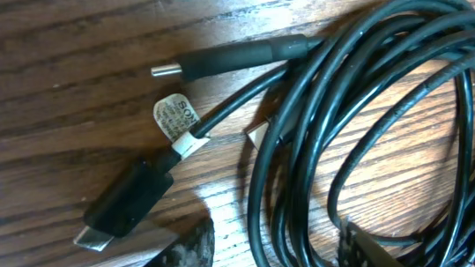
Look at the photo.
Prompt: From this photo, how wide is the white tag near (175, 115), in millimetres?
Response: Approximately 10mm.

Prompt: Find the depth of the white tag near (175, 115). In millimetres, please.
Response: Approximately 80mm.

